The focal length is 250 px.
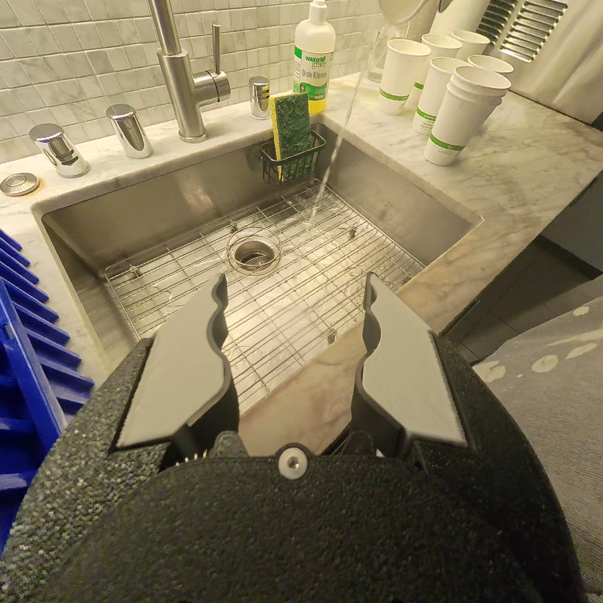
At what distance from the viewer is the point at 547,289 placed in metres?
1.514

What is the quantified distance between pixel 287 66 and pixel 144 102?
13.00 inches

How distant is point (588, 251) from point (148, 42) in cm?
227.2

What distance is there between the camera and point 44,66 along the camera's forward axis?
1.186ft

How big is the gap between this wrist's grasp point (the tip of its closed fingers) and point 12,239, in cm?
38.8

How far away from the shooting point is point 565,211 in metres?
1.480

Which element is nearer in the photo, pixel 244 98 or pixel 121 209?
pixel 121 209

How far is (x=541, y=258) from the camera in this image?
1649 mm

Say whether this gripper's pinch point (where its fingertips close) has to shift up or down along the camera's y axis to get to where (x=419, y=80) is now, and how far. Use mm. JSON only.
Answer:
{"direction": "up", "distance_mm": 512}

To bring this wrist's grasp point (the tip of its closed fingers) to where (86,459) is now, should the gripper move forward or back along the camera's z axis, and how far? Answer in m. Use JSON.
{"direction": "back", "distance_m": 0.097}

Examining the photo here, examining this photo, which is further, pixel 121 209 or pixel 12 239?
pixel 121 209

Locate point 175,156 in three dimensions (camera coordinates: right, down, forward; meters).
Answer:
(-0.223, -0.257, 0.448)

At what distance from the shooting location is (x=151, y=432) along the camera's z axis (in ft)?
0.199

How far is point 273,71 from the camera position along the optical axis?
0.566 metres

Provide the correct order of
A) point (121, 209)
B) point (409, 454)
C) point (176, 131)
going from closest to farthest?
point (409, 454) → point (121, 209) → point (176, 131)

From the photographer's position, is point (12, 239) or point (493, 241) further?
point (493, 241)

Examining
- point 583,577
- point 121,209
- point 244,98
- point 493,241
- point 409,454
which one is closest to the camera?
point 409,454

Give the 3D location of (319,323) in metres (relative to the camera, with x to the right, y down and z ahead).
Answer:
(0.036, 0.043, 0.499)

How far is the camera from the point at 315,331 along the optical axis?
49.0 centimetres

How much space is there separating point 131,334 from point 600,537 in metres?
0.539

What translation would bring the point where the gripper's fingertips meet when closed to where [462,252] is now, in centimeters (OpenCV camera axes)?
(24.6, -6.1, 23.4)

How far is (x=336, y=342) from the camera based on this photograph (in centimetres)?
29.4

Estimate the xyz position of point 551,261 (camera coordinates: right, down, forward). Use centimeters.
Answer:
(161.2, -25.7, 163.4)

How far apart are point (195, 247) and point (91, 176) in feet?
0.672

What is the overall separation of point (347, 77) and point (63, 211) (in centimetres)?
75.0

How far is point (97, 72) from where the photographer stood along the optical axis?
39.8cm

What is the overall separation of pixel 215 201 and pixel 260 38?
0.328 metres
